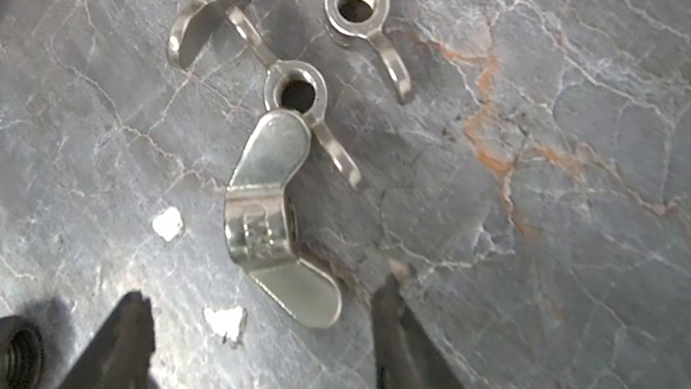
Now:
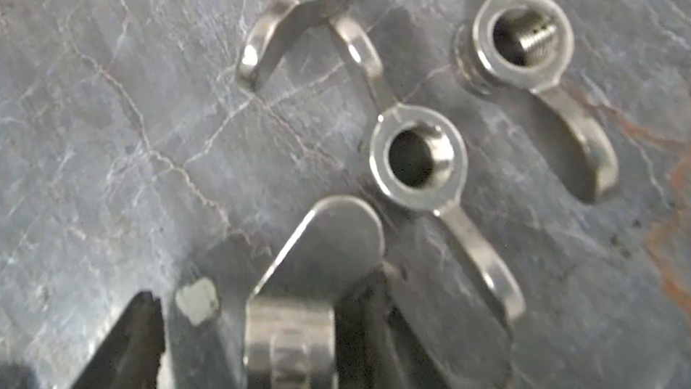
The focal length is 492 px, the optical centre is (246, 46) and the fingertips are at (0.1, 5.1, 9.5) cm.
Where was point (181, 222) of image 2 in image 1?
[150, 172]
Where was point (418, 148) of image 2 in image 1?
[309, 91]
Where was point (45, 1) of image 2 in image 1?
[33, 31]
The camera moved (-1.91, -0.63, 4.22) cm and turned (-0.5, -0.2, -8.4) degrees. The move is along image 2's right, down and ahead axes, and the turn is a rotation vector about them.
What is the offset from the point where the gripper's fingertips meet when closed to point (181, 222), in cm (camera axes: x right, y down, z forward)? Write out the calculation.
In image 1: (150, 172)
Lens distortion: small
Without the rotation = (150, 172) rotated by (0.5, 0.2, 8.4) degrees = (135, 152)
Parallax in y = 152 - 222 = -70 px
Pixels from centre = 152 - 46 = 106 px
Depth = (focal length * move down - pixels from centre * move ahead) / parallax = (492 * (-0.63) - 106 * 4.22) / (-70) = (-309.96 - 447.32) / (-70) = -757.28 / (-70) = 10.8 cm
Right of the camera: about -1.4 cm
Down from the camera: about 3.6 cm
From the fingertips = (right, down, depth) - fingertips = (-1.4, 3.6, 10.8) - (0.1, 5.1, 9.5) = (-1.5, -1.5, 1.3) cm
Between the fingers? no
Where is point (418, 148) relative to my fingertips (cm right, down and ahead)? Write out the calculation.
In image 1: (309, 91)
Lens distortion: small
Without the rotation = (309, 91) rotated by (0.5, 0.2, 8.4) degrees = (304, 96)
Parallax in x = 304 - 418 = -114 px
Pixels from centre = 304 - 246 = 58 px
Depth = (focal length * move right - pixels from centre * move ahead) / parallax = (492 * (-1.91) - 58 * 4.22) / (-114) = (-939.72 - 244.76) / (-114) = -1184.48 / (-114) = 10.4 cm
Right of the camera: about 3.6 cm
Down from the camera: about 2.0 cm
From the fingertips = (right, down, depth) - fingertips = (3.6, 2.0, 10.4) - (0.1, 5.1, 9.5) = (3.5, -3.1, 0.9) cm
Between the fingers? no
